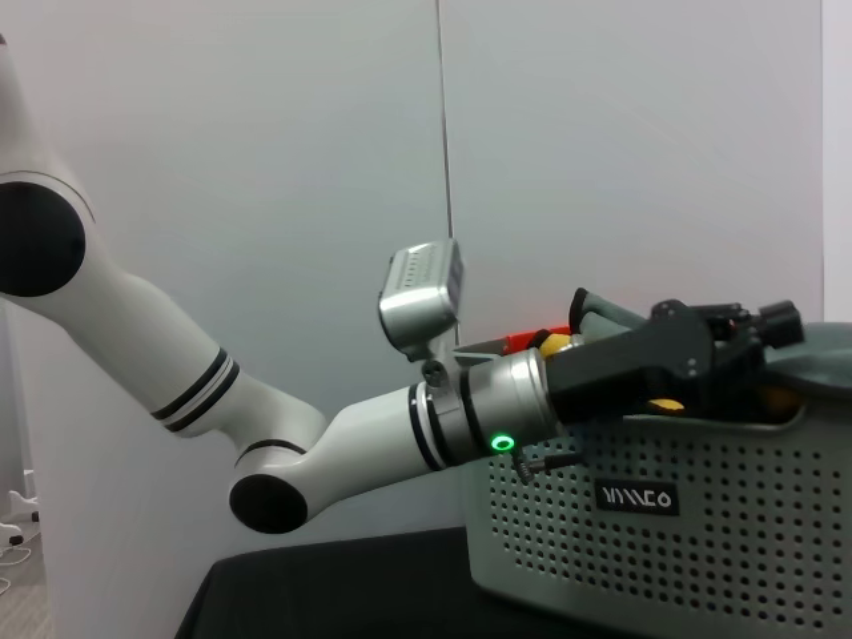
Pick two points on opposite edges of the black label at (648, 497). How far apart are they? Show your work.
Physical size ≈ 5.5 cm
Opposite edges: (596, 495), (678, 499)
Size in pixels = √((678 − 596)² + (499 − 495)²) = 82 px
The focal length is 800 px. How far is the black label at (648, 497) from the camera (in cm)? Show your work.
Depth = focal length × physical size / size in pixels = 800 × 5.5 / 82 = 53.7 cm
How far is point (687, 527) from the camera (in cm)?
51.3
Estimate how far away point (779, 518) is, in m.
0.481
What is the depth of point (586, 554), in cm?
56.0
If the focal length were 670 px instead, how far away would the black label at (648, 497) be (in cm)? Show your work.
Depth = focal length × physical size / size in pixels = 670 × 5.5 / 82 = 44.9 cm
